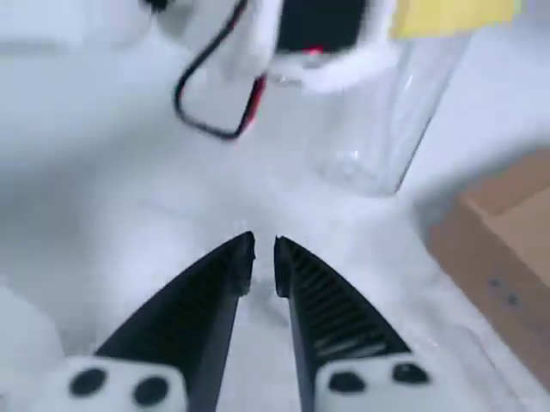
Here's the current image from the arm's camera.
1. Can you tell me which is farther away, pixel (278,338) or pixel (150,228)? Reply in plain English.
Pixel (150,228) is deeper.
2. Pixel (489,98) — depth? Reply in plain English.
Estimated at 13.2 inches.
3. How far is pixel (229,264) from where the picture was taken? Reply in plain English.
That's 4.7 inches.
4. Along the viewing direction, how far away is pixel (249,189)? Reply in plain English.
It's roughly 10.6 inches from the lens.
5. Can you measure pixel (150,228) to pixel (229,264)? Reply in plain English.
It's about 5.8 inches.
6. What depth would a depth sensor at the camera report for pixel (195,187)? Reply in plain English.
It's roughly 10.7 inches from the lens.
